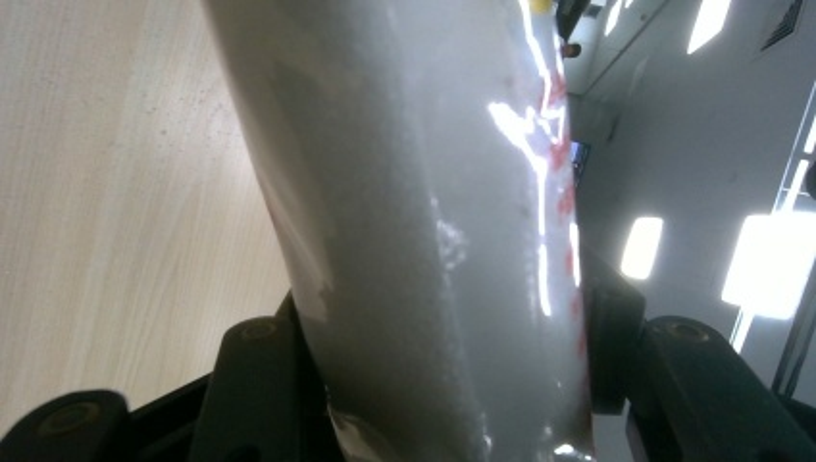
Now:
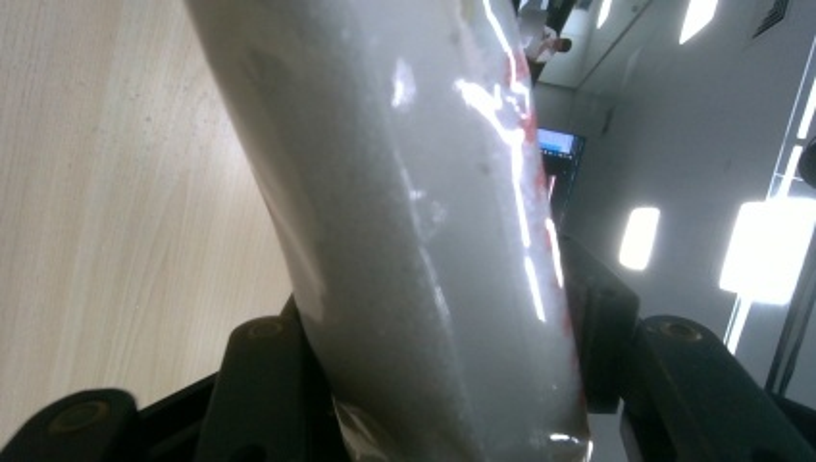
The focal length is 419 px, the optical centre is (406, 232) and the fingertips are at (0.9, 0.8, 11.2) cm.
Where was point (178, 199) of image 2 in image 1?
[189, 210]
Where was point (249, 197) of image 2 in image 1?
[258, 208]
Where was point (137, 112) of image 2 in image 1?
[153, 126]
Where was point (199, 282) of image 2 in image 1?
[207, 291]
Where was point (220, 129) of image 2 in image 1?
[233, 140]
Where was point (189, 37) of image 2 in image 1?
[207, 49]
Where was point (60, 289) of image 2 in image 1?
[72, 303]
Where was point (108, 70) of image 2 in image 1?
[127, 84]
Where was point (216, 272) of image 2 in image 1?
[224, 281]
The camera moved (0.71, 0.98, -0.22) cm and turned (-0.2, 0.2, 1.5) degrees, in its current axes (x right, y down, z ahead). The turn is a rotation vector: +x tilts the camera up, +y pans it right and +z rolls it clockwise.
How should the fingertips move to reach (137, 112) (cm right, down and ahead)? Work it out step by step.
Same point in image 1: (153, 126)
Lens distortion: small
Without the rotation = (153, 126) rotated by (0.2, -0.2, -1.5) degrees = (148, 131)
Parallax in y = 131 - 112 = 19 px
Pixels from centre = 131 - 232 = -101 px
Depth = (focal length * move down - pixels from centre * move ahead) / parallax = (419 * 0.98 - (-101) * (-0.22)) / 19 = (410.62 - 22.22) / 19 = 388.4 / 19 = 20.4 cm
Right of the camera = (x - centre x) * depth / focal length = (137 - 406) * 20.4 / 419 = -13.1 cm
Down from the camera = (y - centre y) * depth / focal length = (112 - 232) * 20.4 / 419 = -5.8 cm
Offset = (right, down, depth) - fingertips = (-13.1, -5.8, 20.4) - (0.9, 0.8, 11.2) = (-14.0, -6.6, 9.2) cm
Between the fingers? no
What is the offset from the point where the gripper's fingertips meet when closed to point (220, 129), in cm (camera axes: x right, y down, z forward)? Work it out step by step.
Same point in image 1: (233, 140)
Lens distortion: small
Without the rotation = (233, 140) rotated by (0.2, -0.2, -1.5) degrees = (229, 143)
Parallax in y = 143 - 129 = 14 px
Pixels from centre = 143 - 232 = -89 px
Depth = (focal length * move down - pixels from centre * move ahead) / parallax = (419 * 0.98 - (-89) * (-0.22)) / 14 = (410.62 - 19.58) / 14 = 391.04 / 14 = 27.9 cm
Right of the camera = (x - centre x) * depth / focal length = (220 - 406) * 27.9 / 419 = -12.4 cm
Down from the camera = (y - centre y) * depth / focal length = (129 - 232) * 27.9 / 419 = -6.9 cm
Offset = (right, down, depth) - fingertips = (-12.4, -6.9, 27.9) - (0.9, 0.8, 11.2) = (-13.3, -7.7, 16.7) cm
Between the fingers? no
